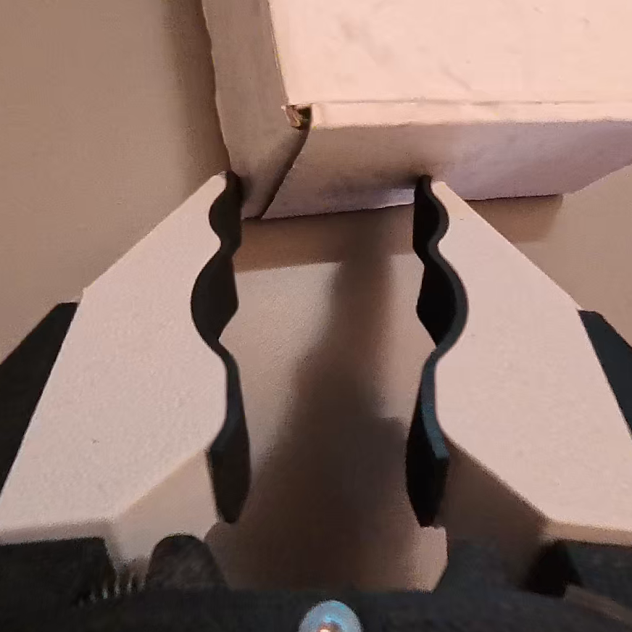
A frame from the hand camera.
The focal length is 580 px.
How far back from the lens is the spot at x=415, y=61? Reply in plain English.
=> The spot at x=415, y=61 sits 11.4 cm from the camera.
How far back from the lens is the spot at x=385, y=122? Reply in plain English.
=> The spot at x=385, y=122 sits 10.9 cm from the camera.
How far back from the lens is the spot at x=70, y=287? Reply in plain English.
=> The spot at x=70, y=287 sits 14.0 cm from the camera.
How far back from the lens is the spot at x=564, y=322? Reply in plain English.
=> The spot at x=564, y=322 sits 8.8 cm from the camera.
